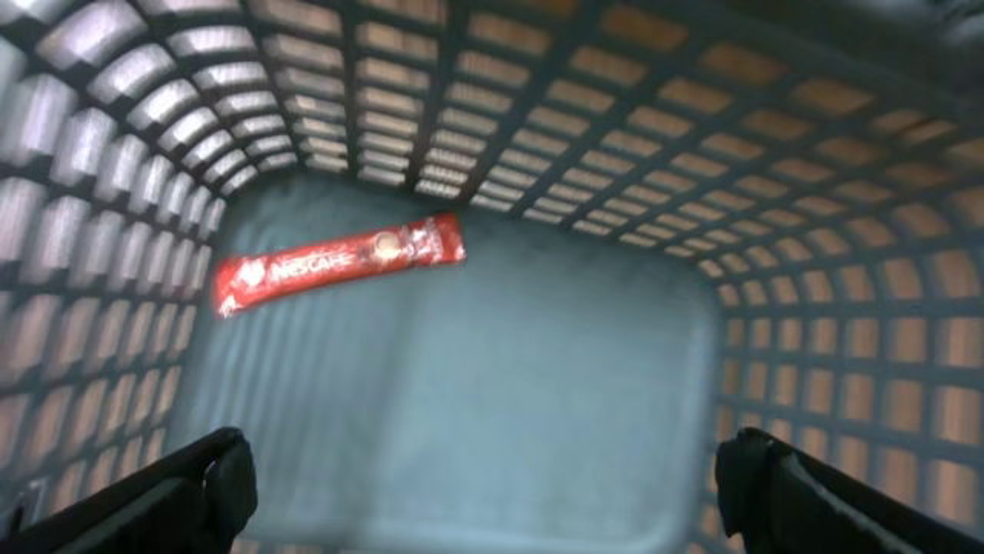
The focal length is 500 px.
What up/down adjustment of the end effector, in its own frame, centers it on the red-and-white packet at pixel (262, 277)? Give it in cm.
down by 6.4 centimeters

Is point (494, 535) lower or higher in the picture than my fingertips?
lower

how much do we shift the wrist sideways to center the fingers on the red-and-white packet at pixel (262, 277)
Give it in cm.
left by 14.4 centimeters

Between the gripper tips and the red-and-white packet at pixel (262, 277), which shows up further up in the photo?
the red-and-white packet at pixel (262, 277)

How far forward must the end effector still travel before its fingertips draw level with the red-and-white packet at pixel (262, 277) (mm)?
~207 millimeters

